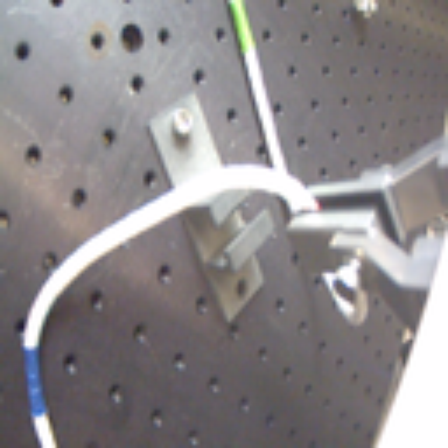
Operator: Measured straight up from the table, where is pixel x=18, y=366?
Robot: 0.0 in
